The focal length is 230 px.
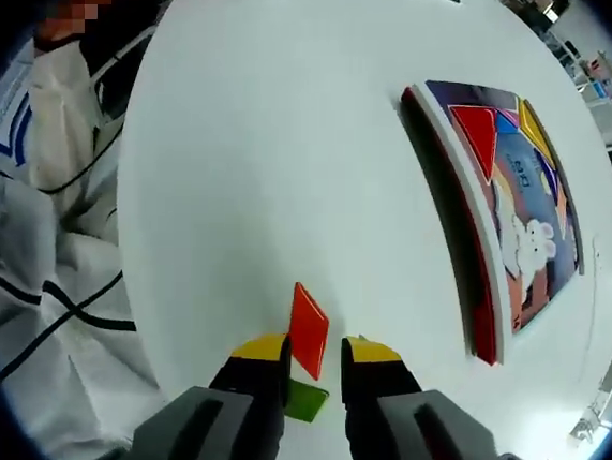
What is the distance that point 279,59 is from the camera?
152 mm

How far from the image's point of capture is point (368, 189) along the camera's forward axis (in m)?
0.13

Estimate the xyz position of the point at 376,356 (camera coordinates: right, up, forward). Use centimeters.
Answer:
(3.0, -5.5, 8.4)

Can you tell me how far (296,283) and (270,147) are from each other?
0.09 m

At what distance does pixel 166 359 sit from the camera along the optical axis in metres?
0.12

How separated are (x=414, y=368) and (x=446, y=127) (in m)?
0.16

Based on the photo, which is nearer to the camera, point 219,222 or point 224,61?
point 219,222

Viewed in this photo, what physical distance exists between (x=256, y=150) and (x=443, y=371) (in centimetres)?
20.1

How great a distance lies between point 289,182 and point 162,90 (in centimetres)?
16.8

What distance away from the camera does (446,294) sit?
123mm

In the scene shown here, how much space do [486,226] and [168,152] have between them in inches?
8.78

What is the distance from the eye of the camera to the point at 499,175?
0.11 metres

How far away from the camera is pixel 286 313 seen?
126mm

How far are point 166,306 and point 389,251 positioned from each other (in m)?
0.15

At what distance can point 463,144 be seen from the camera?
11.5cm

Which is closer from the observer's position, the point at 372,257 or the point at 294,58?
the point at 372,257

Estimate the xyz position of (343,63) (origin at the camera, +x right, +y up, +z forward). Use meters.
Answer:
(0.030, 0.138, 0.149)

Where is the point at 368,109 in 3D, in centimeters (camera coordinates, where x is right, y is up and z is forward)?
(4.4, 8.6, 14.2)

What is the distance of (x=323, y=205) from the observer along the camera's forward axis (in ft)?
0.44

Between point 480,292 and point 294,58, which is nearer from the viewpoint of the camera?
point 480,292

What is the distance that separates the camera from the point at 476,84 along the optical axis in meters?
0.14
